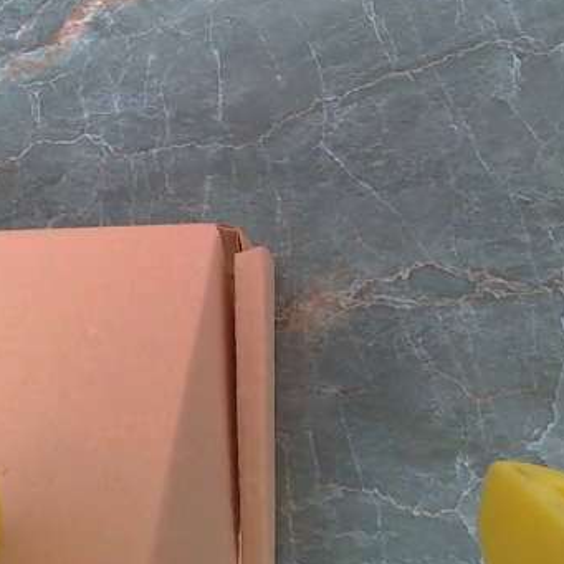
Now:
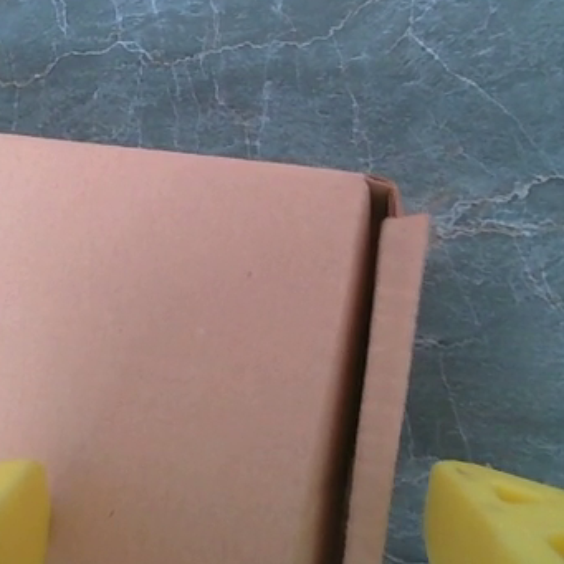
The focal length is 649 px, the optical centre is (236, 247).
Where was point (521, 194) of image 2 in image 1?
[404, 276]
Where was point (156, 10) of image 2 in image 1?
[118, 111]
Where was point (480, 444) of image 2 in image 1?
[370, 473]
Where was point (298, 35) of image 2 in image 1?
[234, 140]
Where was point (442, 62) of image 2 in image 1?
[346, 168]
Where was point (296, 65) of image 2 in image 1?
[232, 164]
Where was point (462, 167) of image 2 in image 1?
[359, 253]
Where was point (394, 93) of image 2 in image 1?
[309, 191]
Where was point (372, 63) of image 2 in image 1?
[292, 166]
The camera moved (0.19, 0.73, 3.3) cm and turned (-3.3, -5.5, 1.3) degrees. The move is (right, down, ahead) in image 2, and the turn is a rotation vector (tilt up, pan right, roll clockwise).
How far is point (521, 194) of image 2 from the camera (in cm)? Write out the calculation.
In image 1: (404, 276)
Lens distortion: small
Corrected for the turn = (404, 276) rotated by (3.3, 5.5, -1.3) degrees = (472, 234)
Parallax in x = 472 - 521 = -49 px
Pixels from centre = 472 - 236 = 236 px
Depth = (focal length * move right - pixels from centre * move ahead) / parallax = (649 * 0.19 - 236 * 3.3) / (-49) = (123.31 - 778.8) / (-49) = -655.49 / (-49) = 13.4 cm
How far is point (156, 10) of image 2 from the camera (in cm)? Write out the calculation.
In image 1: (118, 111)
Lens distortion: small
Corrected for the turn = (118, 111) rotated by (3.3, 5.5, -1.3) degrees = (177, 76)
Parallax in y = 76 - 10 = 66 px
Pixels from centre = 76 - 247 = -171 px
Depth = (focal length * move down - pixels from centre * move ahead) / parallax = (649 * 0.73 - (-171) * 3.3) / 66 = (473.77 - (-564.3)) / 66 = 1038.07 / 66 = 15.7 cm
